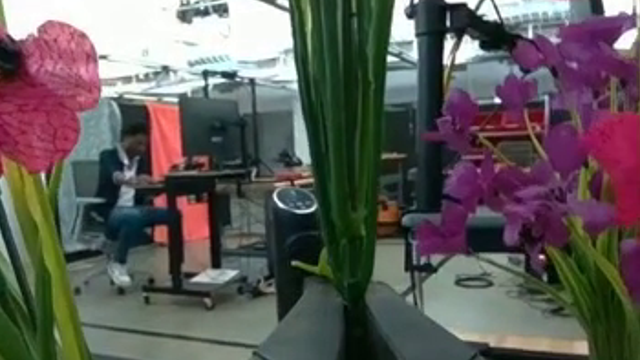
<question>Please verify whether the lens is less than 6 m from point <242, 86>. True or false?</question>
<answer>True</answer>
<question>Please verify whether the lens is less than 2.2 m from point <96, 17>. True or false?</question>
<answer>False</answer>
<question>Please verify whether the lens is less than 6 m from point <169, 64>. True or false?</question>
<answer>True</answer>
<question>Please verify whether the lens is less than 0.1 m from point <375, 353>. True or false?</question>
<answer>True</answer>
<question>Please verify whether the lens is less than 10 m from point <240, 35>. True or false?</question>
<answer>True</answer>
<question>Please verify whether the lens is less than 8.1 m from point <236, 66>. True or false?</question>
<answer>True</answer>
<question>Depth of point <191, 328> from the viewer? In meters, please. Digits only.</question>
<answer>3.66</answer>
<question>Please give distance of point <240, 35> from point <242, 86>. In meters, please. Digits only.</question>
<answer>0.40</answer>
